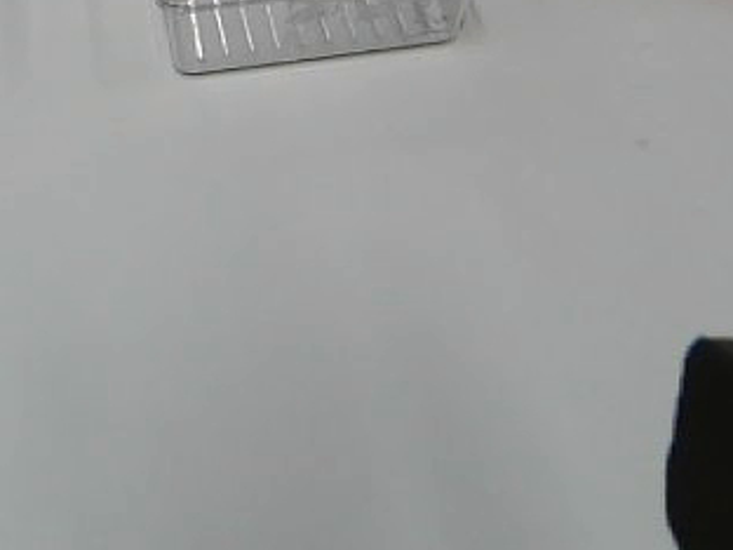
> Report the depth value at the spot at (421, 95).
(A) 12.7 inches
(B) 18.6 inches
B
> How much is the distance from the spot at (701, 433) to the spot at (421, 95)?
(A) 3.6 inches
(B) 14.2 inches
(C) 1.8 inches
(D) 7.2 inches
B
> The spot at (330, 259) is how far from the camera?
(A) 9.1 inches
(B) 16.7 inches
B
